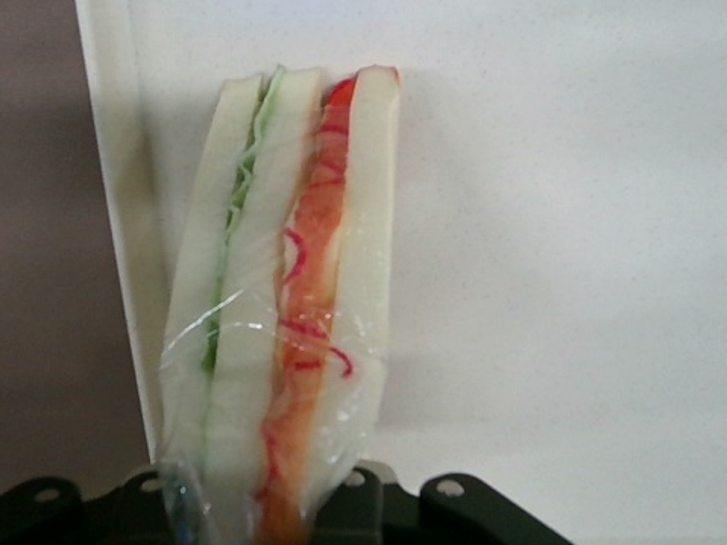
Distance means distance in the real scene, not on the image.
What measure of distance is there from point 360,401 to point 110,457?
156 millimetres

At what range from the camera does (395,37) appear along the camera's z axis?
0.170 metres

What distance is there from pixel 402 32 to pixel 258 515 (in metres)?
0.134

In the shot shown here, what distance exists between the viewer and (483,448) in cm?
22.2

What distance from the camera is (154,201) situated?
7.36 inches

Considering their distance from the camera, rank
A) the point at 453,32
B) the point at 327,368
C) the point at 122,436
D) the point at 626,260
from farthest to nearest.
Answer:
the point at 122,436
the point at 626,260
the point at 453,32
the point at 327,368

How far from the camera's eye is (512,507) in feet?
0.365

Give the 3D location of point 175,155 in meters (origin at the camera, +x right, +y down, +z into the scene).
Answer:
(-0.059, -0.037, 0.182)

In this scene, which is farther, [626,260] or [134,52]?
[626,260]

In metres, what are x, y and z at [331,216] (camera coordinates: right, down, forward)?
(-0.007, -0.013, 0.131)

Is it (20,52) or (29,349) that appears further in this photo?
(29,349)

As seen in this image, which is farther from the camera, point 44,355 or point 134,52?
point 44,355

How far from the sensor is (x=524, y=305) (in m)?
0.201

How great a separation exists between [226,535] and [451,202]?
0.122 meters

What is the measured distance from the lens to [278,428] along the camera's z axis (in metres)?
0.105

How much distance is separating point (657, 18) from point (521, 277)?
8.7 cm

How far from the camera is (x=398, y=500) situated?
0.116 m

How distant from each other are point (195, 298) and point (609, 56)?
0.137 meters

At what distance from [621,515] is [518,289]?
106 millimetres

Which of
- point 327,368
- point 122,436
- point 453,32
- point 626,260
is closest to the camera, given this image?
point 327,368

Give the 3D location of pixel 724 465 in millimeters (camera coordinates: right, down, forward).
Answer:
(134, 71, 225)

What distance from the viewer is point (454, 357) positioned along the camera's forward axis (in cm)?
20.8

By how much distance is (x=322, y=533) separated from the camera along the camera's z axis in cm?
9.6
